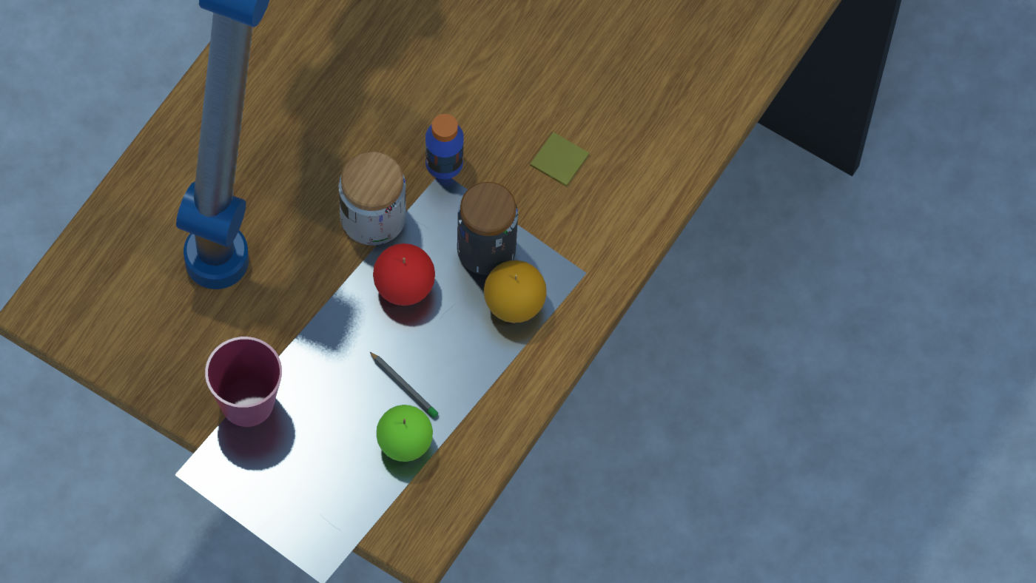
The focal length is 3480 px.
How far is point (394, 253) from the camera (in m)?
3.99
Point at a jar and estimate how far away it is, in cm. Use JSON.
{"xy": [372, 198], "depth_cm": 397.2}
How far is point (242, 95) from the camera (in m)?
3.78
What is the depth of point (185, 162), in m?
4.10
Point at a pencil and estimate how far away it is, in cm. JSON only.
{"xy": [405, 385], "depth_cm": 398.0}
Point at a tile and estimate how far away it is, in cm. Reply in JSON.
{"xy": [559, 159], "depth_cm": 411.0}
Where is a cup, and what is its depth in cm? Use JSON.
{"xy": [244, 379], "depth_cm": 398.2}
